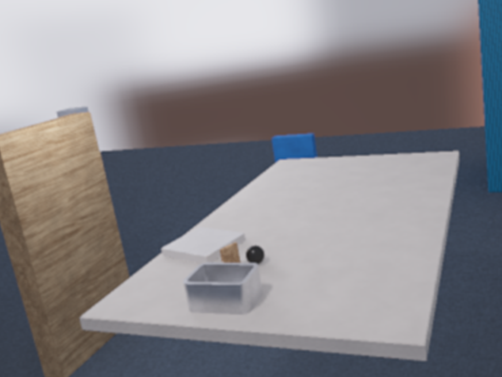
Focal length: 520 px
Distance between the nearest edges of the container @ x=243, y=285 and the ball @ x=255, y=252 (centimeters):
9.5 cm
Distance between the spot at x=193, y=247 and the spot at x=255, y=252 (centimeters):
19.4 cm
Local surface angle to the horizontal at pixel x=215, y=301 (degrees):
90°
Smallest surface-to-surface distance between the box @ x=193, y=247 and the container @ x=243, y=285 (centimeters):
12.4 cm
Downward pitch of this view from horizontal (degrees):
17°
